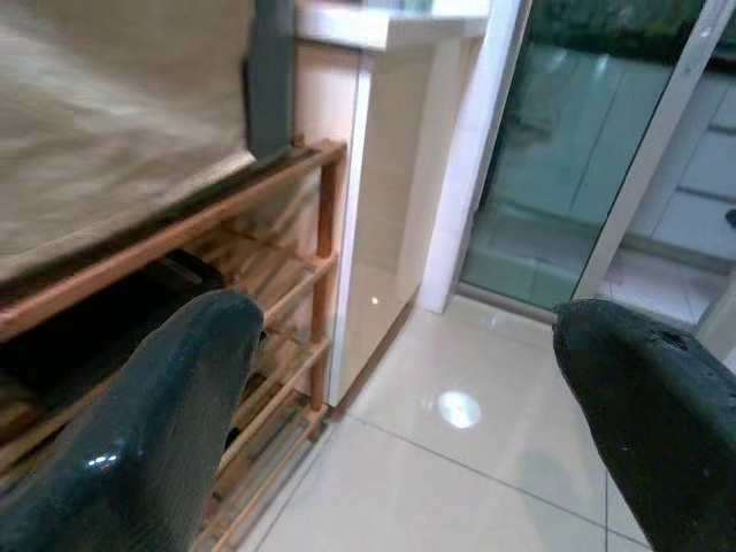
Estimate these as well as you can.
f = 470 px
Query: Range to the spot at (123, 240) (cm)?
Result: Around 38.3cm
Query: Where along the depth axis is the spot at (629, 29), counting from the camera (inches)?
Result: Around 39.8in
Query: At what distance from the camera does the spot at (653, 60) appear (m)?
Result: Around 1.019m
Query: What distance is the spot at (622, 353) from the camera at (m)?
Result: Around 0.079m
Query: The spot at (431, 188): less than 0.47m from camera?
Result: No
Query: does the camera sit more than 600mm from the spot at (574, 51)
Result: Yes
